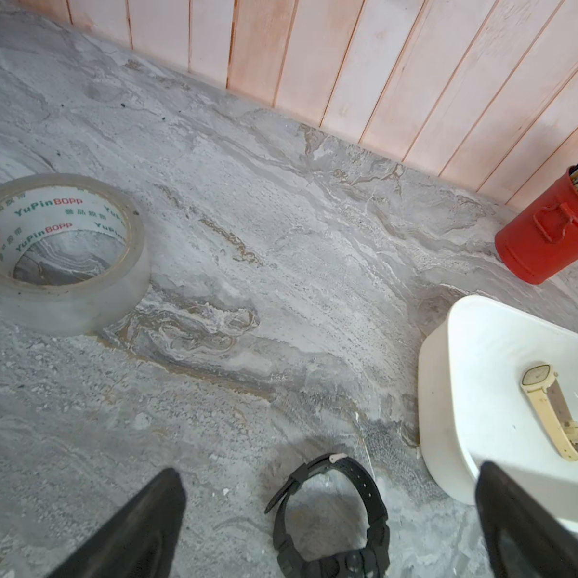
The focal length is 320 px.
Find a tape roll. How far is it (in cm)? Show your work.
Location: (40, 205)
Opposite edges: (38, 175), (67, 335)
Apparent size = √((67 - 38)² + (335 - 175)²) = 163 px
Actual size ≈ 10.4 cm
Distance from the camera = focal length · actual size / apparent size = 320 · 10.4 / 163 = 20.4 cm
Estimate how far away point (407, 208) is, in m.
0.42
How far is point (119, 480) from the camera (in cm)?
19.5
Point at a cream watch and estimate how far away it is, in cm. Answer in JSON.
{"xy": [538, 384], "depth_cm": 32.3}
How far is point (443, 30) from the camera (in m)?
0.38
